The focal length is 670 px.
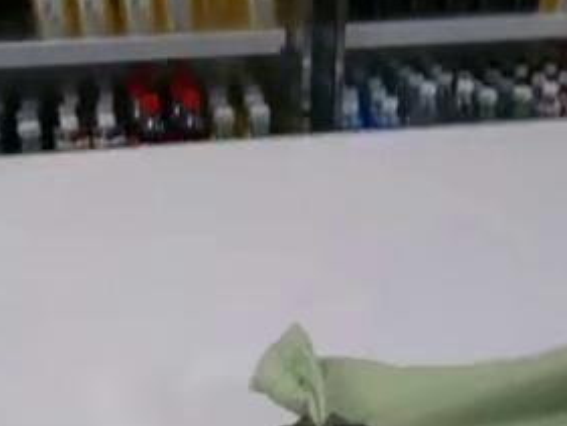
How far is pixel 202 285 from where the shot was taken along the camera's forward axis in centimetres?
38.5

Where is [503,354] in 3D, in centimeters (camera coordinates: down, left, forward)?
(7.3, -11.4, 34.1)

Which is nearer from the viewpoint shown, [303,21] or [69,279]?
[69,279]

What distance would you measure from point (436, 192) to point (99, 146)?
0.89 metres

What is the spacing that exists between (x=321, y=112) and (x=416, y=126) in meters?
0.27

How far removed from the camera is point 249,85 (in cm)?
143.4

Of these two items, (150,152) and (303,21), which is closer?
(150,152)

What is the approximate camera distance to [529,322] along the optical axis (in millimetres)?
367

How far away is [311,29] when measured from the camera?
1172 millimetres

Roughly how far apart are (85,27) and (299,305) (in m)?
0.96

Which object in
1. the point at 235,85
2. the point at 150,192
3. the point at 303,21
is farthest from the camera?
the point at 235,85

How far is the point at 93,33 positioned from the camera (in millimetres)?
1190

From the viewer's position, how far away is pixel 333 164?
527 millimetres

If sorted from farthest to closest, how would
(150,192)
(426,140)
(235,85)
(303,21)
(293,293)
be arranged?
(235,85), (303,21), (426,140), (150,192), (293,293)

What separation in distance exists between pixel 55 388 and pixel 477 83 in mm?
1295

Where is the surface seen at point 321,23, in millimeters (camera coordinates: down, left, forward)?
(-322, -65, 1173)

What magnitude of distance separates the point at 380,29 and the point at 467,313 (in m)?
1.01

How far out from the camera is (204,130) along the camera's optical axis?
52.00 inches

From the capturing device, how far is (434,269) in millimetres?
409

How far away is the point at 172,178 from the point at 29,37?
0.80 meters

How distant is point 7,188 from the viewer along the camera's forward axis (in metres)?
0.48

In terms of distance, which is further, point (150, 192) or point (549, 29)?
point (549, 29)

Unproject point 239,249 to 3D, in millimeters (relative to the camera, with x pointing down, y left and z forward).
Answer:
(23, 28, 420)
